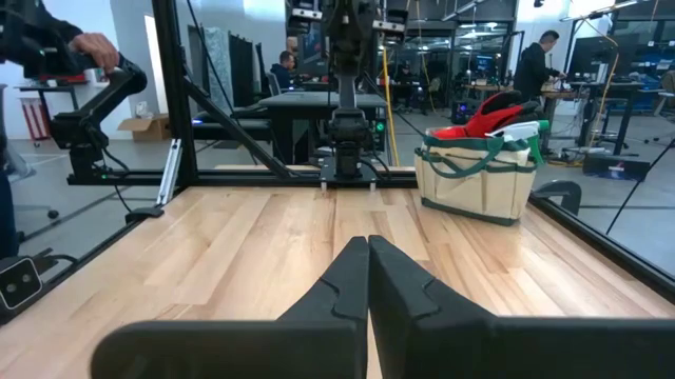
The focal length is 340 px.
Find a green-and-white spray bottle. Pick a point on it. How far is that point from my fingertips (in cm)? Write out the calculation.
Where the fingertips would meet: at (367, 249), depth ≈ 10.9 cm
Green-and-white spray bottle: at (523, 131), depth ≈ 55.4 cm
Ahead = object depth - fingertip depth = 55.4 - 10.9 = 44.5 cm
Right of the fingertips ≈ 29.9 cm
Down from the fingertips ≈ -11.7 cm
Straight-line distance = sqrt(ahead^2 + right^2 + down^2) = sqrt(44.5^2 + 29.9^2 + (-11.7)^2) = 54.9 cm
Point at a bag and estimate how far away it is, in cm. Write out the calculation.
Position in the image: (477, 172)
Opposite edges: (416, 169), (532, 185)
Apparent size = sqrt((532 - 416)^2 + (185 - 169)^2) = 117 px
True size ≈ 19.5 cm
Depth = focal length * true size / apparent size = 340 * 19.5 / 117 = 56.7 cm
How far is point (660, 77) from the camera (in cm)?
481.3
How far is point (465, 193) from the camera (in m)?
0.586
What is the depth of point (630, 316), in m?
0.361
